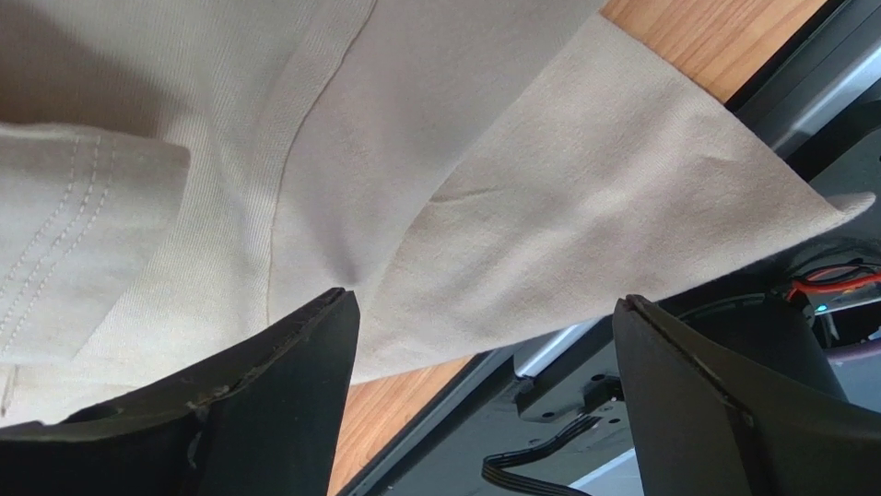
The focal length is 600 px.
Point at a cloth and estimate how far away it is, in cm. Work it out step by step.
Pixel: (307, 41)
Edges: (13, 167), (784, 167)
Size in pixels = 784 − 13 = 771 px
True size ≈ 18.1 cm
Distance = focal length × true size / size in pixels = 600 × 18.1 / 771 = 14.1 cm
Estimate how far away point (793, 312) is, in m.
0.197
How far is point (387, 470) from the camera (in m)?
0.353
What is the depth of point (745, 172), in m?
0.164
